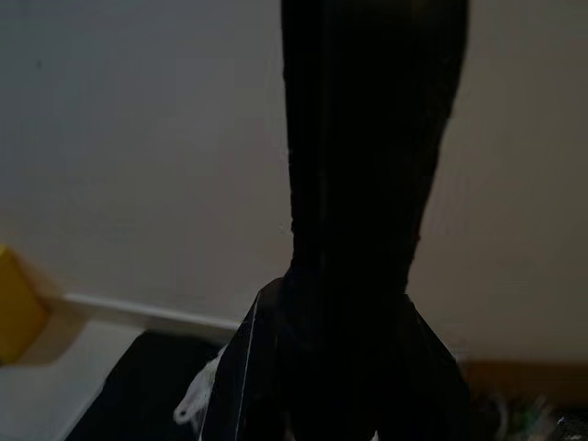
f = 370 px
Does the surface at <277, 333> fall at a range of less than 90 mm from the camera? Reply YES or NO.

YES

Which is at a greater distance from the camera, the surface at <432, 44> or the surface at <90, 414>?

the surface at <90, 414>

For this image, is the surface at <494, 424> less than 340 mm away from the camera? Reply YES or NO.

NO

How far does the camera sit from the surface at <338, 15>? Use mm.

62 mm

